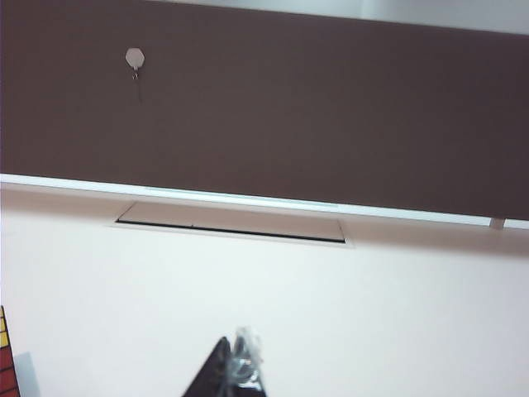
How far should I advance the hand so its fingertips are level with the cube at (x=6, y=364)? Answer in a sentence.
The approach-axis offset between the TCP and the cube at (x=6, y=364) is 9.8 cm.
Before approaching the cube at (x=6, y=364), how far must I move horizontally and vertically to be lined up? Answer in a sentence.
In the wrist camera view, aligning the jaws with the cube at (x=6, y=364) takes a move of 18.0 cm left and 15.8 cm down.
